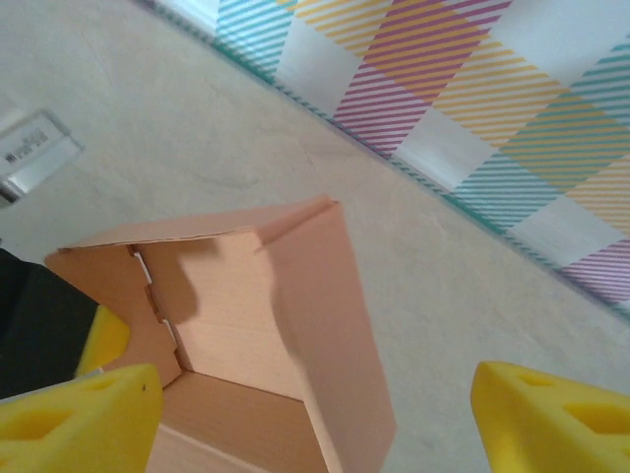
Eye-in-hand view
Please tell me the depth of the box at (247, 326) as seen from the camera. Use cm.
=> It's about 19.3 cm away.
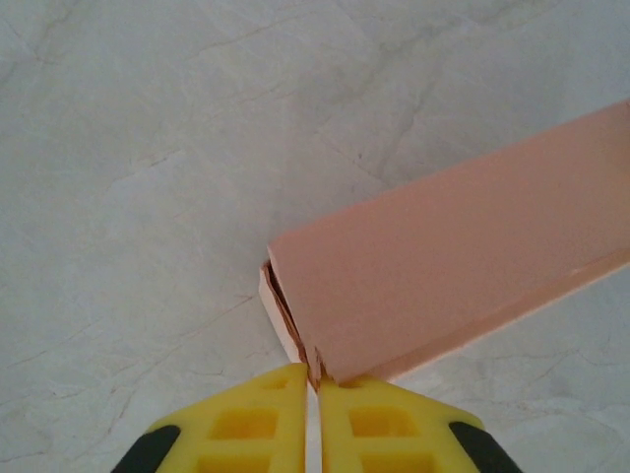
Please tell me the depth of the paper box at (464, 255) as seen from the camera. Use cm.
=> It's about 10.3 cm away.
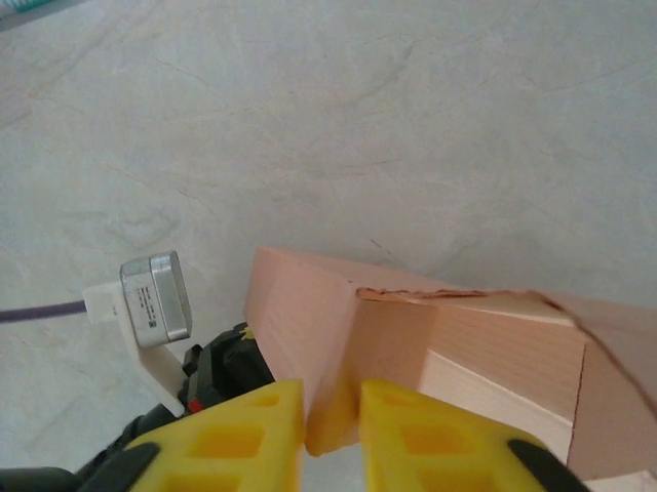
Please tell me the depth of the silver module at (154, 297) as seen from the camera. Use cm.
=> It's about 18.8 cm away.
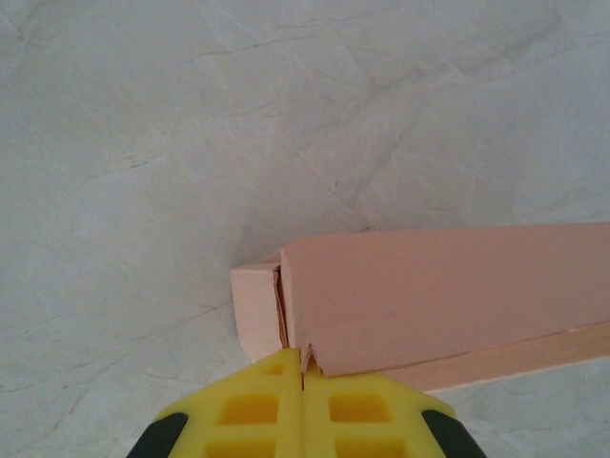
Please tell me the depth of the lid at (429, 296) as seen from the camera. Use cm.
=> It's about 9.2 cm away.
